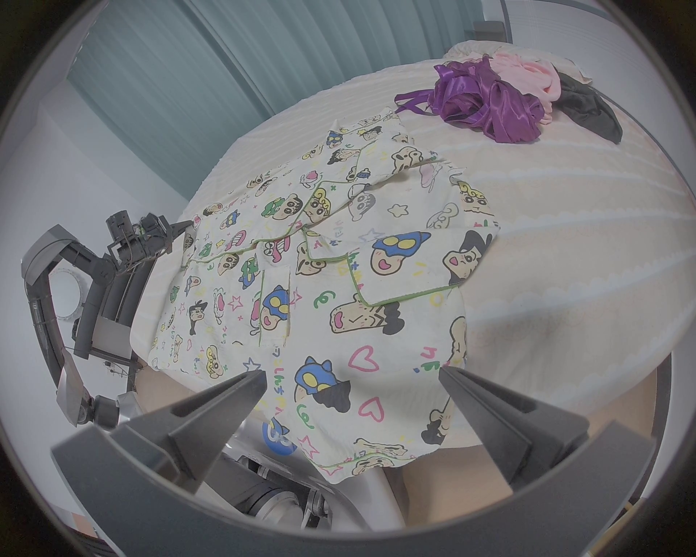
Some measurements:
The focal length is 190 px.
Need depth of the spot at (424, 358) from the camera. Answer in a sentence. -> It's about 11.9 centimeters away.
Say the depth of the spot at (376, 177). Answer in a sentence. -> I'd estimate 22.3 centimeters.
Please tell me whether the spot at (376, 342) or the spot at (338, 160) is farther from the camera. Answer in a sentence. -> The more distant is the spot at (338, 160).
What distance separates the spot at (268, 195) from the camera? Tell me briefly. -> 33.2 centimeters, roughly.
From the camera, how far is the spot at (454, 330)? Tell me briefly. -> 12.1 centimeters.
The spot at (297, 149): less than 90 centimeters from camera? -> Yep.
